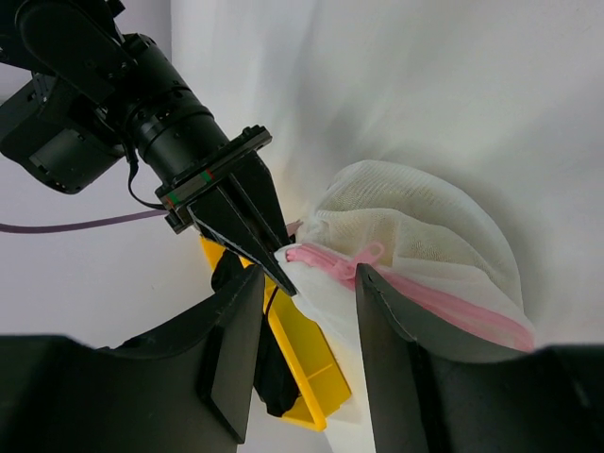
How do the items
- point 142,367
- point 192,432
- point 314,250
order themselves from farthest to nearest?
point 314,250, point 192,432, point 142,367

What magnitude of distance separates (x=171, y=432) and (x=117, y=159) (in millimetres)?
253

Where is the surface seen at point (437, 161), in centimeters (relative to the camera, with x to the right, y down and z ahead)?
(8.4, -4.2, 23.6)

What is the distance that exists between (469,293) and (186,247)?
0.627 metres

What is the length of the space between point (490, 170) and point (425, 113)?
0.056 m

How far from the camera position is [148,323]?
2.102 feet

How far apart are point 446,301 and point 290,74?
0.281 m

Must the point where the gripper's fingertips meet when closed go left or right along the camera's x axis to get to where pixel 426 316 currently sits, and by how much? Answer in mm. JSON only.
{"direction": "right", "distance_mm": 28}

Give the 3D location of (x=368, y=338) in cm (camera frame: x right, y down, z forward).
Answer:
(2.0, 3.6, 12.1)

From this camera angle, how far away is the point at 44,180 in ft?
0.835

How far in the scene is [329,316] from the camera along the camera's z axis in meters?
0.189

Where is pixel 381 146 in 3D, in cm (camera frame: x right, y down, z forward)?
(5.7, -6.1, 27.8)

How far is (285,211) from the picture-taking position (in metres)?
0.476

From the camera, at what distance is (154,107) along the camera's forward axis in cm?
24.0

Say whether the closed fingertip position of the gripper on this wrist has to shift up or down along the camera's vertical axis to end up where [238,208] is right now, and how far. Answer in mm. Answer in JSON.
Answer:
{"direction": "up", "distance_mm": 31}

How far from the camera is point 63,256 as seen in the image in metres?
0.627

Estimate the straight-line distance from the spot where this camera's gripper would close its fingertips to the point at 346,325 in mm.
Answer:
49

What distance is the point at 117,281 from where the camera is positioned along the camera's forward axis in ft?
2.114

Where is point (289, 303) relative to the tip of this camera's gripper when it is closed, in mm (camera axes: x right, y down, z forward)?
(-25, 83, 346)

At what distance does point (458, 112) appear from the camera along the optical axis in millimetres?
212

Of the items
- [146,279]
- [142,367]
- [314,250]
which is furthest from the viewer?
[146,279]

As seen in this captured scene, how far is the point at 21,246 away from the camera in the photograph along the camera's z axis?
60.8 cm

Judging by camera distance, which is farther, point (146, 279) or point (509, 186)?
point (146, 279)

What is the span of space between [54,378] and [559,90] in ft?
0.668

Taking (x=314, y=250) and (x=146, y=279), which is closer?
(x=314, y=250)

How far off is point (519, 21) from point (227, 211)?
175 millimetres

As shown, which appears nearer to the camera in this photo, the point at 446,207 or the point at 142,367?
the point at 142,367
